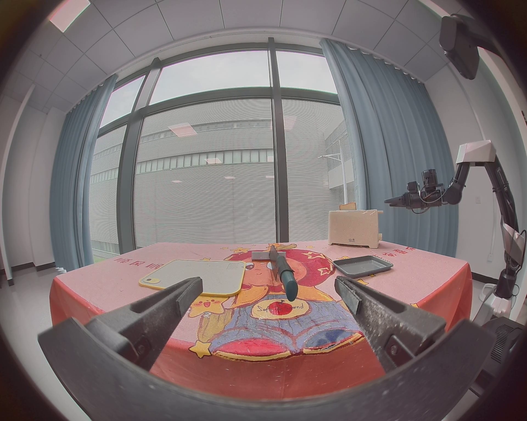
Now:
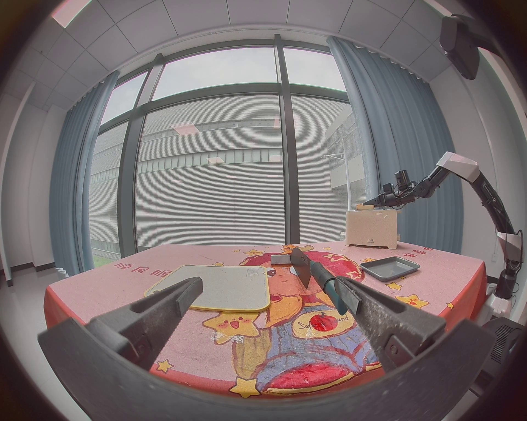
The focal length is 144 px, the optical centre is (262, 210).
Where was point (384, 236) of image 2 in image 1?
[366, 235]
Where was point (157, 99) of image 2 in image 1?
[154, 103]
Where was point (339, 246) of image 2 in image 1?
[322, 245]
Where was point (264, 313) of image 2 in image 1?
[233, 297]
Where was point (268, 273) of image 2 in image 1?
[247, 267]
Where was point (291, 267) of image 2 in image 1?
[269, 263]
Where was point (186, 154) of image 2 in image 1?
[184, 154]
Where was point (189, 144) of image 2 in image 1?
[185, 147]
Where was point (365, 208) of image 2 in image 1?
[347, 209]
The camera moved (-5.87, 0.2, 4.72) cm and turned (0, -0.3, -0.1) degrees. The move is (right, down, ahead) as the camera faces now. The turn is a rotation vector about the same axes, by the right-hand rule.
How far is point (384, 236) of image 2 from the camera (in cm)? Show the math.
Match in image 1: (366, 235)
Lens distortion: too large to triangulate
Depth by eye ≈ 45.8 cm
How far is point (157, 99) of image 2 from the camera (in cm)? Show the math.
Match in image 1: (154, 103)
Lens distortion: too large to triangulate
Depth by eye ≈ 103.1 cm
